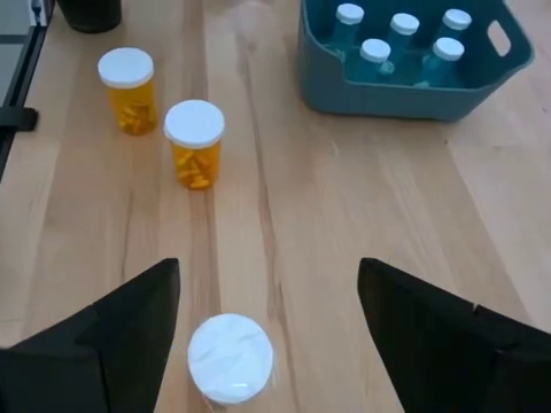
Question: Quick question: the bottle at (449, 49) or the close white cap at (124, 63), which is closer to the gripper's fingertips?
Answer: The close white cap

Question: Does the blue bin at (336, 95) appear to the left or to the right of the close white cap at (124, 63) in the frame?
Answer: Right

